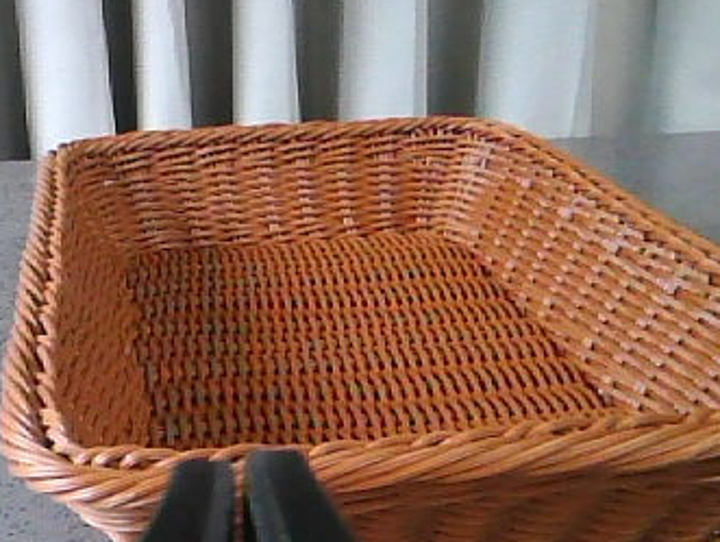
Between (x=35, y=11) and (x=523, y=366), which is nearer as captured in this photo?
(x=523, y=366)

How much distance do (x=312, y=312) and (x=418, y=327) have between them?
47 millimetres

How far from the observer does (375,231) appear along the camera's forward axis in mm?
560

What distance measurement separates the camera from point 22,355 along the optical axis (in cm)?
29.5

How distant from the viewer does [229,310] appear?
0.466m

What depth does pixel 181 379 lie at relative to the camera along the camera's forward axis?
1.328 ft

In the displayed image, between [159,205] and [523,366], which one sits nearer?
[523,366]

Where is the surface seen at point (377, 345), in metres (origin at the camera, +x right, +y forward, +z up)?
(0.007, 0.437, -0.030)

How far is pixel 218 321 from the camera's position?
45.5 centimetres

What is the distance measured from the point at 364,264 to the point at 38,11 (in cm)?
34.9

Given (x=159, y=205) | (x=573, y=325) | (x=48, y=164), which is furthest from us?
(x=159, y=205)

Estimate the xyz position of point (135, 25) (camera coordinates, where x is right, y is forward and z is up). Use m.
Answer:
(-0.157, 0.738, 0.173)

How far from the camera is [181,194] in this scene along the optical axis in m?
0.540

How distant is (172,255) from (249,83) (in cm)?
27.0

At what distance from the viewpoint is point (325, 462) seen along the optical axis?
241 mm

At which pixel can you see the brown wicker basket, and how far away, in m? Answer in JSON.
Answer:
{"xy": [475, 447], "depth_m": 0.250}

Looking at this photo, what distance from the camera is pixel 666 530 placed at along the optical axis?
0.302m

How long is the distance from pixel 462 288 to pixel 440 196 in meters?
0.089
